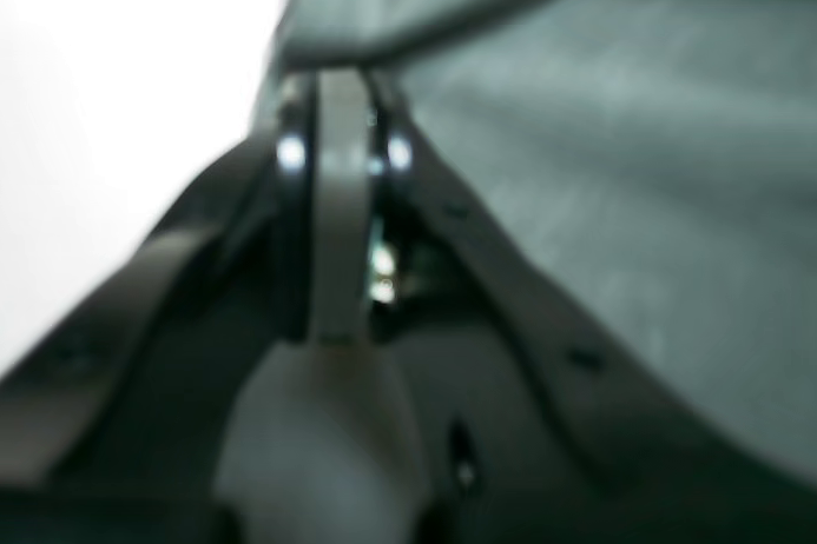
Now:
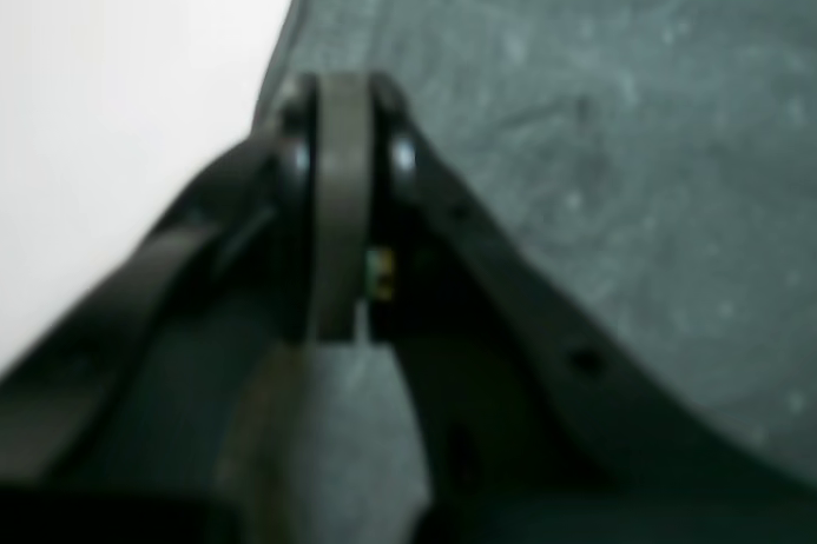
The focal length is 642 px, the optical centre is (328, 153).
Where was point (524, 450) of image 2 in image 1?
on the gripper
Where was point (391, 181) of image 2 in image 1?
on the gripper
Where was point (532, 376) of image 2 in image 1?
on the gripper
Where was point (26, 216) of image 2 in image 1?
out of view
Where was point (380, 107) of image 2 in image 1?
on the gripper
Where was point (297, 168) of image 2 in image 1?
on the gripper
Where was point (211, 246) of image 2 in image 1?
on the gripper
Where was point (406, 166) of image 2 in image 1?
on the gripper
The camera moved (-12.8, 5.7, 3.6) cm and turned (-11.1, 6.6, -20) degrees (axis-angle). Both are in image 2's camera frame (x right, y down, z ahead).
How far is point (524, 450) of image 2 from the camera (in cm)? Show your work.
Same point in image 1: it moves with the camera, so can't triangulate
Estimated depth: about 6.3 cm
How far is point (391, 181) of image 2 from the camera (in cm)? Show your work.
Same point in image 1: it moves with the camera, so can't triangulate
Estimated depth: about 9.4 cm
